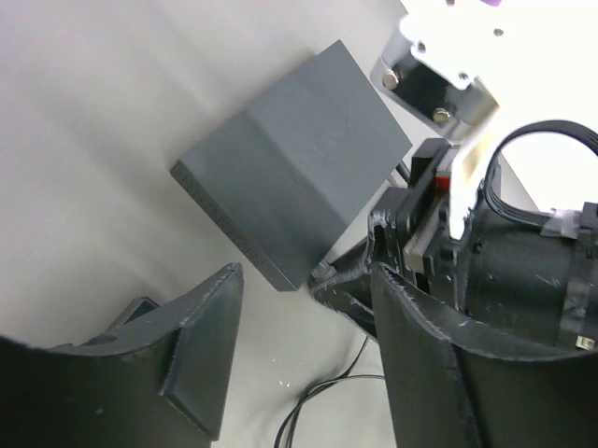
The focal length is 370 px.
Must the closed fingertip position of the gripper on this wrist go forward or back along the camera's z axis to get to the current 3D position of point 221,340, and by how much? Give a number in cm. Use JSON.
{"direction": "back", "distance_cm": 3.4}

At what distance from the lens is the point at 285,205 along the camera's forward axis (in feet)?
0.72

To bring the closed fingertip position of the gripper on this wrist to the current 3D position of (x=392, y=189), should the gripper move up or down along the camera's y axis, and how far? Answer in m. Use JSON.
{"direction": "up", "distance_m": 0.033}

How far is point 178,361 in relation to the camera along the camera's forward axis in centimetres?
7.8

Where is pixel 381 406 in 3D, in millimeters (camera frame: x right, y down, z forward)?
(57, 132, 263)

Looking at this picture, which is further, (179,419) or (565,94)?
(565,94)

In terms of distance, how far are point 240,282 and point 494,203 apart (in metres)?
0.11

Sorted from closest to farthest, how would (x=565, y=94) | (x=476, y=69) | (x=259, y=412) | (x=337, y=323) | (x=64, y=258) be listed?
(x=476, y=69)
(x=64, y=258)
(x=259, y=412)
(x=337, y=323)
(x=565, y=94)

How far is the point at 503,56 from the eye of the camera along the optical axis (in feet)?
0.31

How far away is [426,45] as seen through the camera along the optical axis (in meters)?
0.10

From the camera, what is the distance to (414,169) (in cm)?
16.3

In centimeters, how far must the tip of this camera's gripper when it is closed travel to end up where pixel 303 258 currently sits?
7.0

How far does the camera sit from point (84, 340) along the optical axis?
0.17 m

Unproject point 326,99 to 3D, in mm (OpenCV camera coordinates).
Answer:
(15, -85, 247)

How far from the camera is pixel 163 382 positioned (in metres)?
0.07

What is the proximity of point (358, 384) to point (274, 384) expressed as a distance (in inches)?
2.64

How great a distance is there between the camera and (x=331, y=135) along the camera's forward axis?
0.24m

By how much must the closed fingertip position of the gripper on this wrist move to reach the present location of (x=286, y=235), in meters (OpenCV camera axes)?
(-0.011, -0.013, 0.066)

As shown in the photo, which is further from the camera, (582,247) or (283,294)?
(283,294)

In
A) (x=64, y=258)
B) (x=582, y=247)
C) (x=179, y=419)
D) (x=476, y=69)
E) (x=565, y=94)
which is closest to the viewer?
(x=179, y=419)

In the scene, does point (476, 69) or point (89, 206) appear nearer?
point (476, 69)

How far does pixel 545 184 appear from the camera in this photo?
0.45 metres

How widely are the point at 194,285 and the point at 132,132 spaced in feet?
0.30

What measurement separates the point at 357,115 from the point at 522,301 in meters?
0.17

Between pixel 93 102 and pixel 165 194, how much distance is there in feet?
0.20

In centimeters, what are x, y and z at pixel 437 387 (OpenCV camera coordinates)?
(2.7, 3.3, 7.3)

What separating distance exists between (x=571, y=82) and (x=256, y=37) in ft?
1.09
